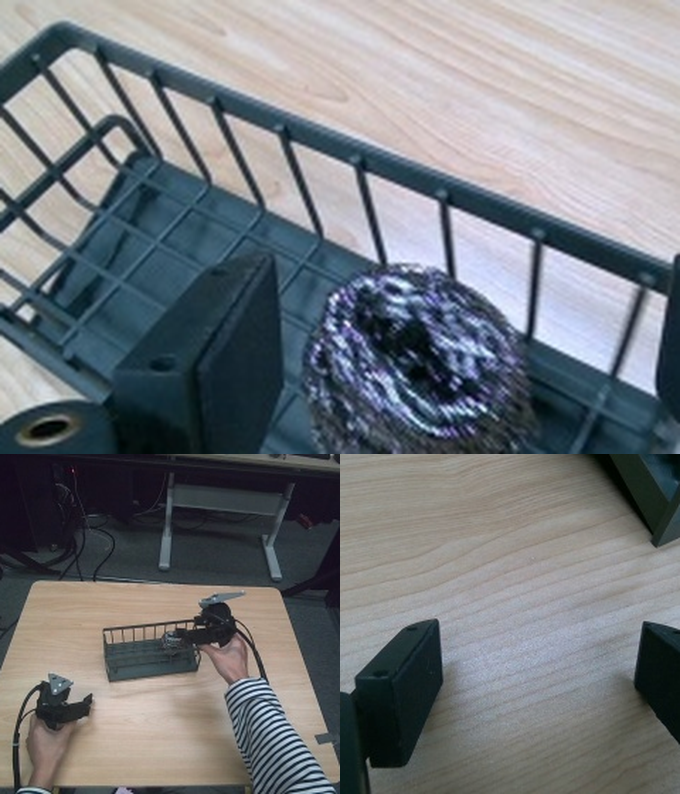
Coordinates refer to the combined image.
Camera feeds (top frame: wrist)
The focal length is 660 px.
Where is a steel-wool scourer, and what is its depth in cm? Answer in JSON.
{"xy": [421, 370], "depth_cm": 14.2}
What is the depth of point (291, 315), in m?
0.232
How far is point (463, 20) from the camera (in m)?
0.355
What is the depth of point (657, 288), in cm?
14.7
